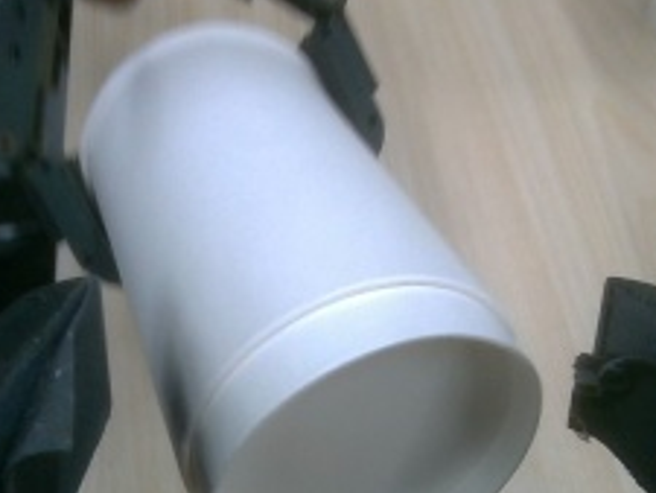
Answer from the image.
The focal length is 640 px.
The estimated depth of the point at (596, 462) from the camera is 21.9cm.
